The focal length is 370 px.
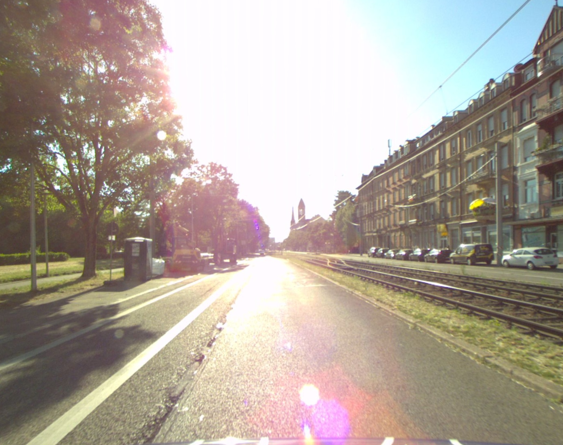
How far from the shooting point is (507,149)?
35.8 meters

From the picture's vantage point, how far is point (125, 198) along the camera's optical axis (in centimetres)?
1943

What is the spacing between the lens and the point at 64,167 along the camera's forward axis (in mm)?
19870

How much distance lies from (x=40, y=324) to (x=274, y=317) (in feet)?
18.8

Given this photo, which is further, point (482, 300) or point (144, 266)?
point (144, 266)

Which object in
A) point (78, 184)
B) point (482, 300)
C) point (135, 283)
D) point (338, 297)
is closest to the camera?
point (482, 300)

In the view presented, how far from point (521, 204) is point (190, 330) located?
113 ft

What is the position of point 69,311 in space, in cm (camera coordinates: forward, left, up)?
(1029, 621, -261)

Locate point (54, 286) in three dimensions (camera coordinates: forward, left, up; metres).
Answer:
(15.02, 9.68, -2.75)

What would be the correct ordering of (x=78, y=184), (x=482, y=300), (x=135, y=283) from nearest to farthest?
1. (x=482, y=300)
2. (x=135, y=283)
3. (x=78, y=184)

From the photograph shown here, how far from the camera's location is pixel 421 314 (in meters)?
8.55

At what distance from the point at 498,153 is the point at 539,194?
4866 mm

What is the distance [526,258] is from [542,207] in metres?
7.31

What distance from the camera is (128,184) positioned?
19.4 m

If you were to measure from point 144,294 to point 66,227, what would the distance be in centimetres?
6806

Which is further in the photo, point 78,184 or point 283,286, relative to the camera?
point 78,184

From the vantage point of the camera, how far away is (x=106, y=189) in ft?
64.1

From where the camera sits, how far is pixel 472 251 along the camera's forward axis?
32.1 metres

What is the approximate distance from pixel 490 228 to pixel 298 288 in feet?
99.5

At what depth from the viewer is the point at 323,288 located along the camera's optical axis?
15031 millimetres

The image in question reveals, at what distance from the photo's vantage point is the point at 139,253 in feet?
63.0

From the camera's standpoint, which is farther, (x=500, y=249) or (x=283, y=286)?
(x=500, y=249)

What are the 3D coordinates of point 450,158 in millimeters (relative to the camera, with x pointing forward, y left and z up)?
(46133, -20055, 7464)
